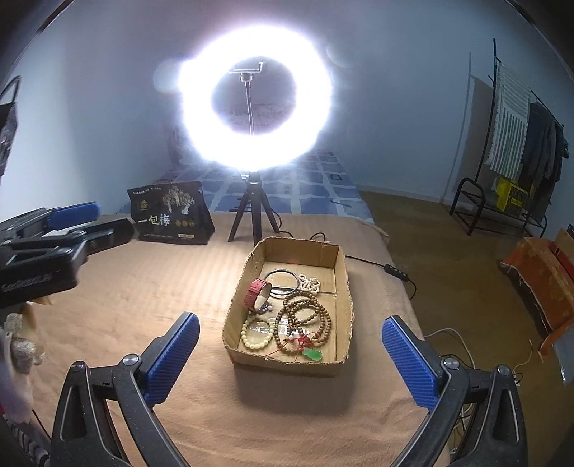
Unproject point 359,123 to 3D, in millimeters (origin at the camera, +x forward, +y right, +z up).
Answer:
(1427, 537, 964)

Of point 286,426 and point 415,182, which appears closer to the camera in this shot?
point 286,426

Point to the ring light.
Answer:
[255, 104]

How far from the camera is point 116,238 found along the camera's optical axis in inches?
4.50

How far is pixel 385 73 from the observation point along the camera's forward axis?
113.9cm

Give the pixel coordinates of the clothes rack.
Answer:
(520, 137)

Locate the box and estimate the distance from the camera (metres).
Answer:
[341,273], 0.413 metres

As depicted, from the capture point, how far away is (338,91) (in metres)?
1.29

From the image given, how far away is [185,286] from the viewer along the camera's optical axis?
1.376 feet

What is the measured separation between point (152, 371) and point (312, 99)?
397 mm

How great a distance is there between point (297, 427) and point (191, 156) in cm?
128.2

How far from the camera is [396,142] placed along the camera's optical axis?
148.0 centimetres

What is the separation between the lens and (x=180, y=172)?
103.4 cm

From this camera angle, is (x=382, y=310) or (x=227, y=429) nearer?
(x=227, y=429)

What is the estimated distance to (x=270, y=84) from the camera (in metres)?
0.30

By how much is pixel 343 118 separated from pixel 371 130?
24.9 centimetres

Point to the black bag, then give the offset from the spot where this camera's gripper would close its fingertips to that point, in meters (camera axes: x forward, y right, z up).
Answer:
(169,216), offset (0.378, -0.311, 0.123)

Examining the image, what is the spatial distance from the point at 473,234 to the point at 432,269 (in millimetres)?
822

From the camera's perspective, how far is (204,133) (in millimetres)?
371

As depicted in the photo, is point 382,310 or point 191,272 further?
point 191,272

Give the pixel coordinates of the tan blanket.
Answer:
[151,287]

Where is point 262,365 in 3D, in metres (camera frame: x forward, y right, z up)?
(0.273, -0.036, -0.158)
